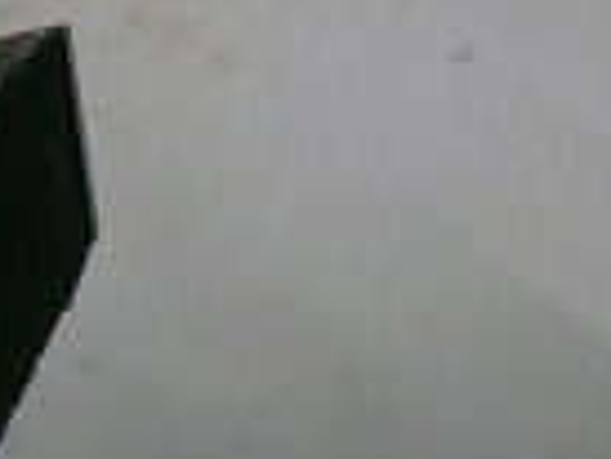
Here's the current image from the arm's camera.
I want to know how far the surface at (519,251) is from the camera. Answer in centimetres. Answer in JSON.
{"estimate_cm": 14.0}
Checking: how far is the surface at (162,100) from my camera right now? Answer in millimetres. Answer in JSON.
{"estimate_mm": 167}
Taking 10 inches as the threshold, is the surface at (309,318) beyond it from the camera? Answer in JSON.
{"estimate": false}
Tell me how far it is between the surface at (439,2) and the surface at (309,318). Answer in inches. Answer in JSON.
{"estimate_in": 2.8}
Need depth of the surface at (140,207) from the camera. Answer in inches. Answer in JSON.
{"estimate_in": 6.0}
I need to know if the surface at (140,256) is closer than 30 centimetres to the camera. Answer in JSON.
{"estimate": true}
